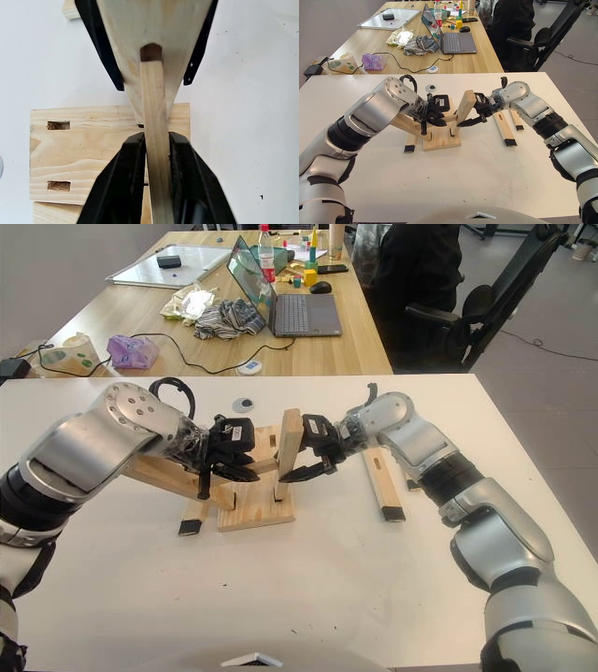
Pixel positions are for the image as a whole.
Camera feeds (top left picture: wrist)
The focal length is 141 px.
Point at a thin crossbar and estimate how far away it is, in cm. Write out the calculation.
Pixel: (154, 102)
Edge pixels: (144, 135), (168, 133)
Apparent size = sqrt((168 - 144)^2 + (135 - 133)^2) = 24 px
True size ≈ 1.3 cm
Distance = focal length * true size / apparent size = 141 * 1.3 / 24 = 7.6 cm
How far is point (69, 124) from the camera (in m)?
0.171
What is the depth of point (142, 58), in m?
0.077
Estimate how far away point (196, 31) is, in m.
0.067
